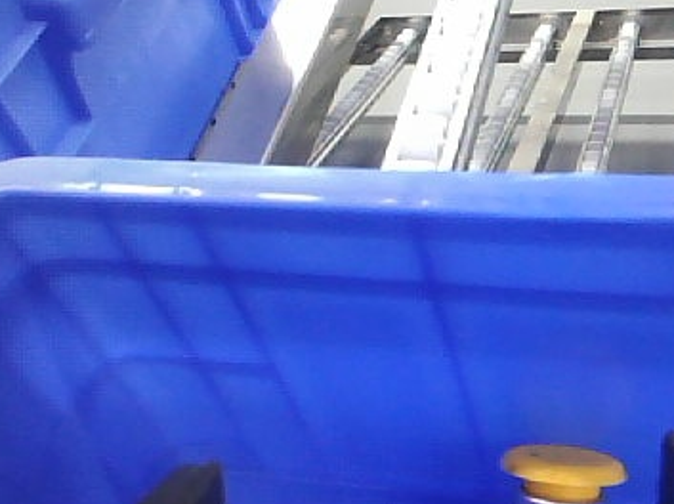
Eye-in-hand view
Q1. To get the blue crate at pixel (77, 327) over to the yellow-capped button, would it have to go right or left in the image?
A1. right

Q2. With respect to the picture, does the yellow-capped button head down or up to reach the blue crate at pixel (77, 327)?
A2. up

